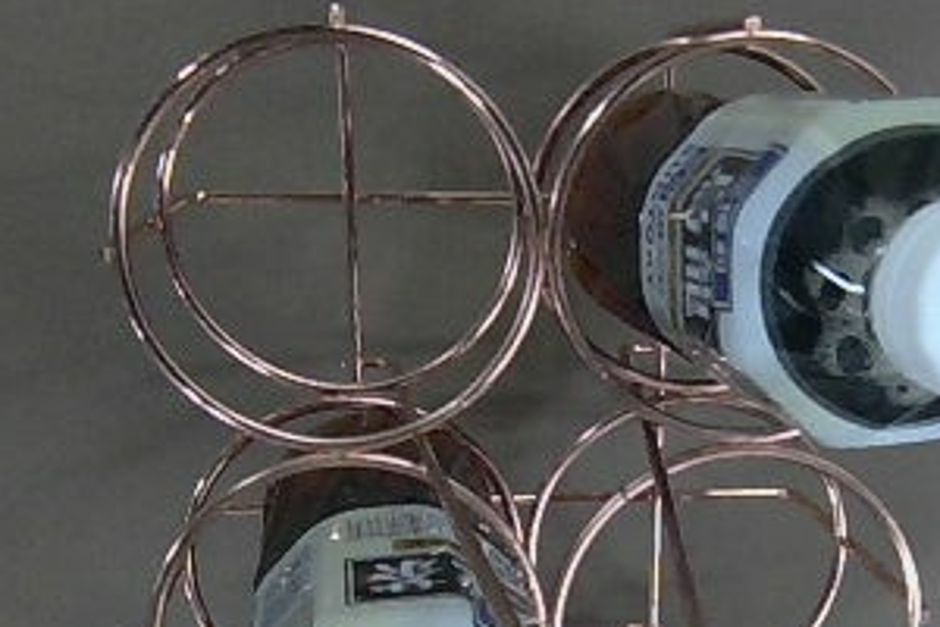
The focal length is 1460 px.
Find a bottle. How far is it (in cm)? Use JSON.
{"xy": [872, 261], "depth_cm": 25.5}
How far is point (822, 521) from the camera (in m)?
0.481
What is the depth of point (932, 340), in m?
0.238
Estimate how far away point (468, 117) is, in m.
0.444
